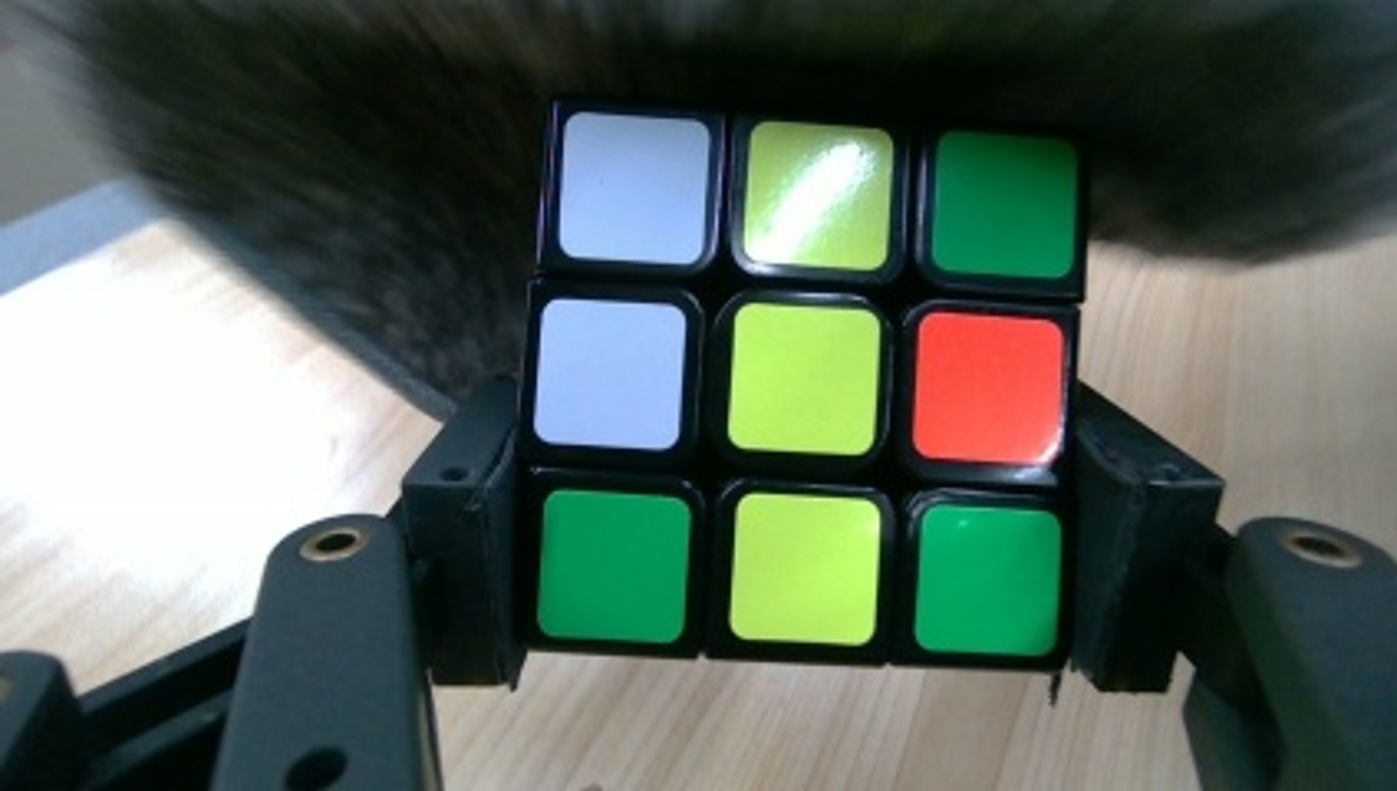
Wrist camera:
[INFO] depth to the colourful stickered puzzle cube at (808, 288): 8.2 centimetres
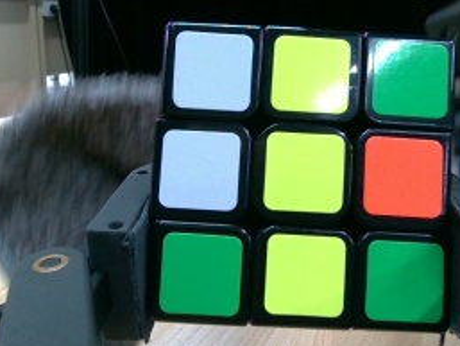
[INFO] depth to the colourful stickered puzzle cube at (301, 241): 8.3 centimetres
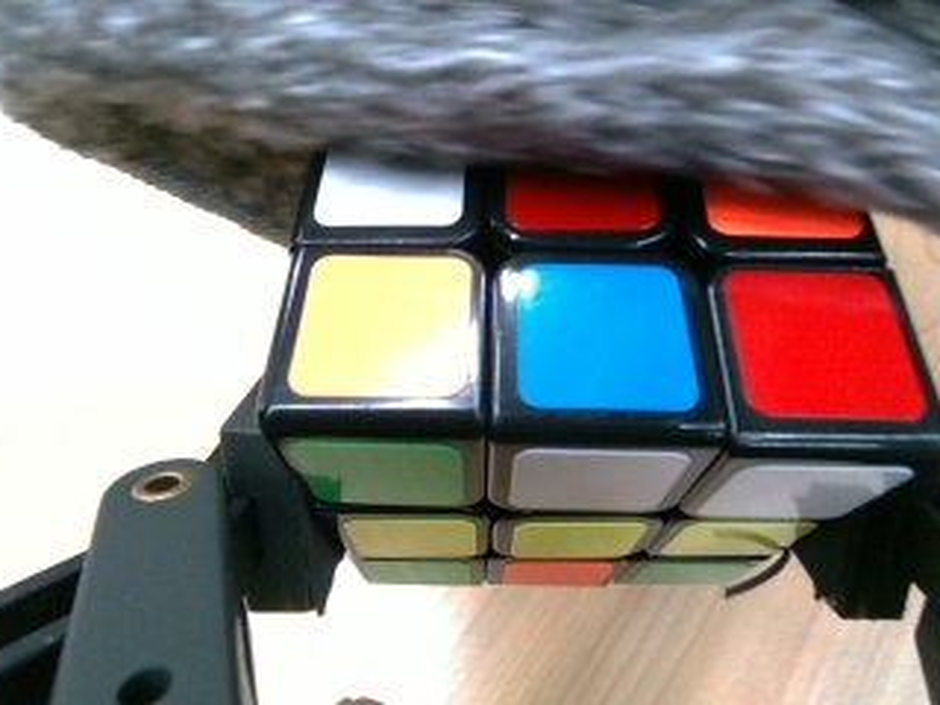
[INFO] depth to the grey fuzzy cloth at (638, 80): 7.5 centimetres
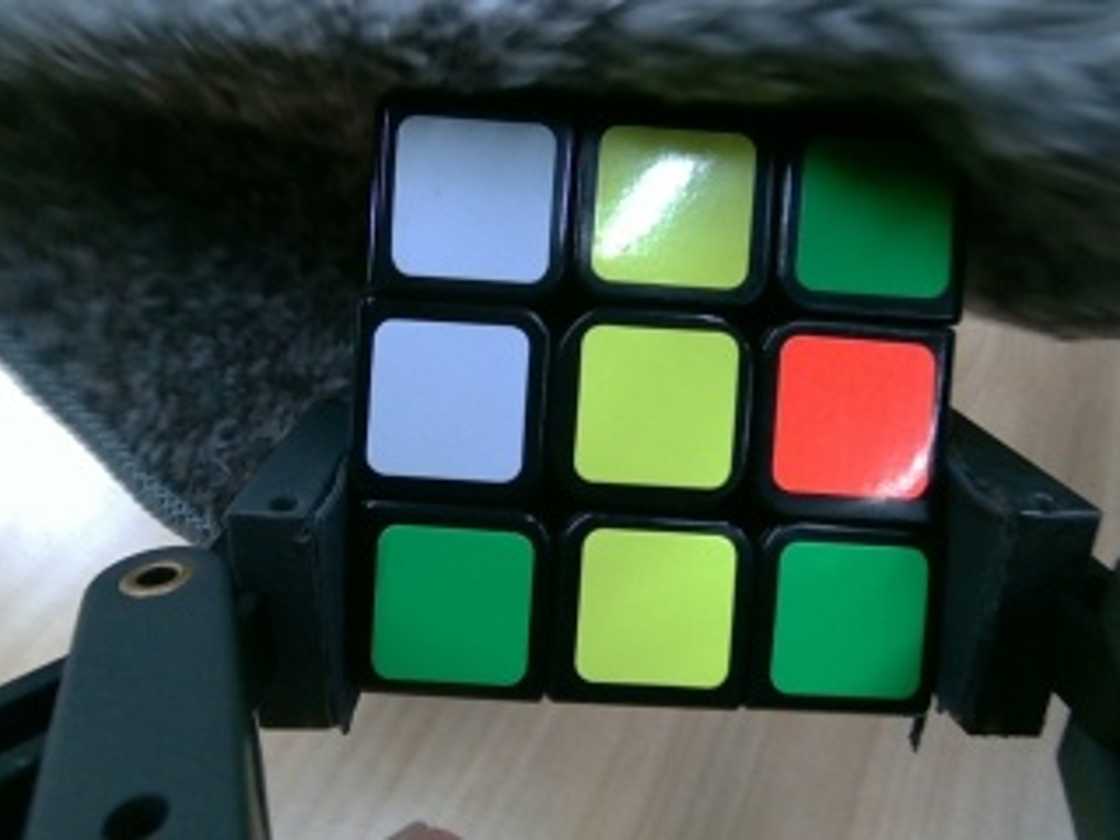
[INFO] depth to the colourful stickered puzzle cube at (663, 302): 8.1 centimetres
